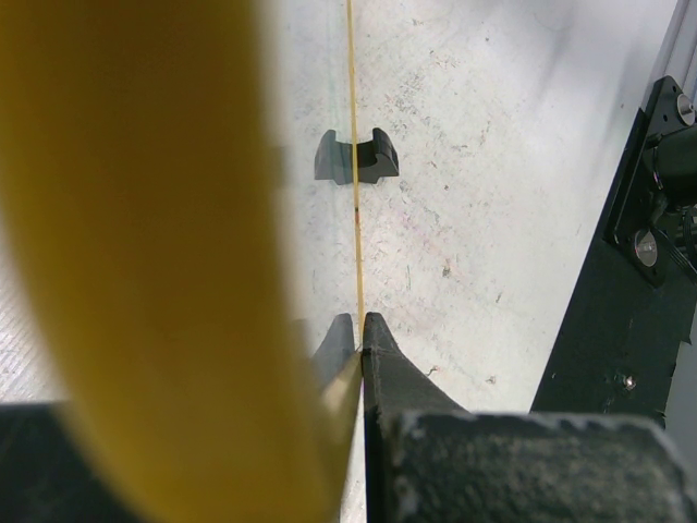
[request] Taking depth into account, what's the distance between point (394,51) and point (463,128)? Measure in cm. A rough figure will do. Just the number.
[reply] 6
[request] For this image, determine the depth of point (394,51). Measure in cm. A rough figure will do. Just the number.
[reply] 28
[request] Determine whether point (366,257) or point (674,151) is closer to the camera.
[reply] point (366,257)
